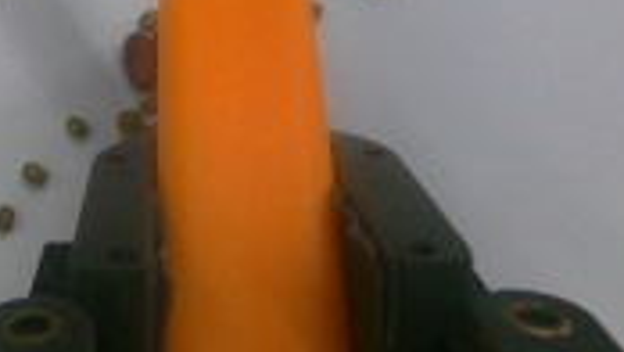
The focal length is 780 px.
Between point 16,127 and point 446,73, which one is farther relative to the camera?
point 446,73

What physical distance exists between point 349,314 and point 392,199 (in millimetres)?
13

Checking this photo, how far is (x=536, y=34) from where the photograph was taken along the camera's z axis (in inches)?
8.87

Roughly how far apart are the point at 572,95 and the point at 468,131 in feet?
0.119

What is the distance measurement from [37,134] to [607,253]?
0.134 m

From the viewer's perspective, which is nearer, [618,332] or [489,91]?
[618,332]

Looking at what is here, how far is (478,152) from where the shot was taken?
19.8 centimetres

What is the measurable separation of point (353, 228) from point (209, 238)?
1.5 centimetres

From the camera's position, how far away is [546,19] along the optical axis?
230mm

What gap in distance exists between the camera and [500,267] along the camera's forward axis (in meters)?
0.184

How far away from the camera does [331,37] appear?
20.1 centimetres

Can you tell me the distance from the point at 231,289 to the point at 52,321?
1.9cm

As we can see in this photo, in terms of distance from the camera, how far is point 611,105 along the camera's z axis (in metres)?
0.221

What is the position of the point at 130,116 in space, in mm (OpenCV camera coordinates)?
(-40, -13, 168)

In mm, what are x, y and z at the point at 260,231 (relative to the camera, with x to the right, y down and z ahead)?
(-6, 6, 81)

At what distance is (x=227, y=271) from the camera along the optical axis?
0.265 ft

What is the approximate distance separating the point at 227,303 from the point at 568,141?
5.89 inches

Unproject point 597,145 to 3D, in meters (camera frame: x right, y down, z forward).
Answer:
(0.070, -0.008, 0.212)

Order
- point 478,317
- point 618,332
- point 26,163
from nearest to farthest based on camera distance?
1. point 478,317
2. point 26,163
3. point 618,332

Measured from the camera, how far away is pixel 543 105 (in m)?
0.213

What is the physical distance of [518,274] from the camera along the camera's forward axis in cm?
18.5

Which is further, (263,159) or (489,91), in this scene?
(489,91)

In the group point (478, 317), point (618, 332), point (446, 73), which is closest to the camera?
point (478, 317)
